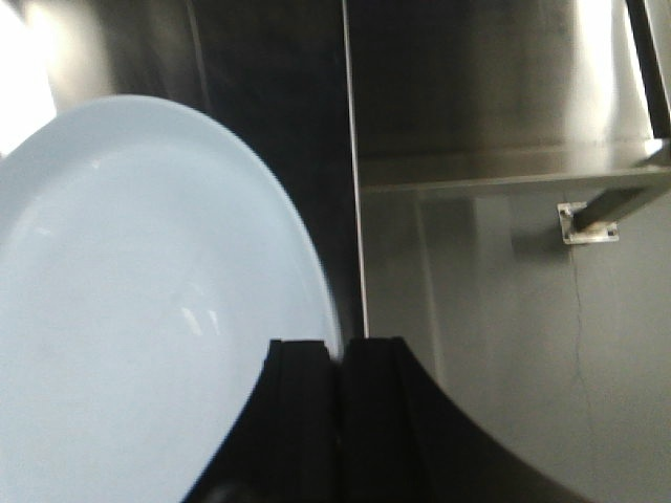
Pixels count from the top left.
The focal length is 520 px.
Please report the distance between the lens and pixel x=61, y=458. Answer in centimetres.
18.3cm
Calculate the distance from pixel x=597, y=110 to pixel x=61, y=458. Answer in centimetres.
70.7cm
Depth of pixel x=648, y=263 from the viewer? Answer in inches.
37.9in
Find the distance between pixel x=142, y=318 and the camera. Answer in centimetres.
19.2cm
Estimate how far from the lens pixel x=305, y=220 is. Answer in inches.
9.0in
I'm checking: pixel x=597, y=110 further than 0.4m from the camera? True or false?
True
